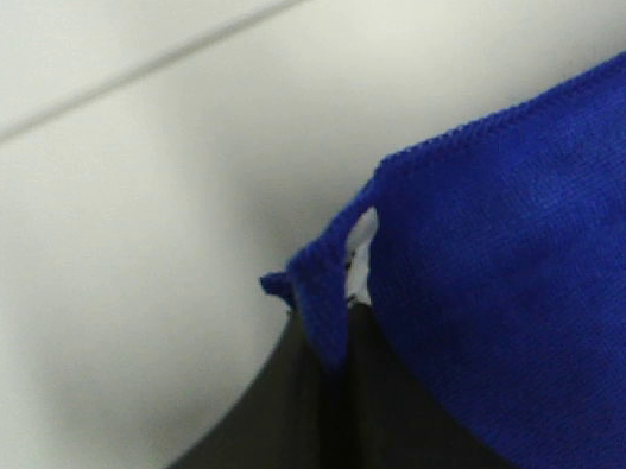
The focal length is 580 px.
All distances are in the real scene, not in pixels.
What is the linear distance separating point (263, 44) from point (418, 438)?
0.144 m

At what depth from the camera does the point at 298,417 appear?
0.261 ft

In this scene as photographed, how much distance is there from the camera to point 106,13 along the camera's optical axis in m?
0.185

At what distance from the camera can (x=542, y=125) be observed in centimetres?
17.1

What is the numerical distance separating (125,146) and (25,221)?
36mm

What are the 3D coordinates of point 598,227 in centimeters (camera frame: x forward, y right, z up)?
(16.9, 8.2, 0.2)

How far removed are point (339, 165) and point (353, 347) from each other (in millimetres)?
90

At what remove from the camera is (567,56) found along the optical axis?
0.187 metres

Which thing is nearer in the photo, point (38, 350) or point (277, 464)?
point (277, 464)

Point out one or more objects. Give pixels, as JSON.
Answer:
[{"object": "small white tag", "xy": [360, 253]}, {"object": "blue hem", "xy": [327, 290]}]

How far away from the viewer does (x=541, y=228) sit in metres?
0.168

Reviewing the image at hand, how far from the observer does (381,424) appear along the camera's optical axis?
3.03 inches

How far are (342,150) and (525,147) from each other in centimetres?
5.4

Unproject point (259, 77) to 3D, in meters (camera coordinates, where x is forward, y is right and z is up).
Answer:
(0.184, -0.017, 0.050)

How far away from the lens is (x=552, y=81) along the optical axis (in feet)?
0.607

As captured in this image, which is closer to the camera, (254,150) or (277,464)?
(277,464)

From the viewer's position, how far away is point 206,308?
0.172 metres
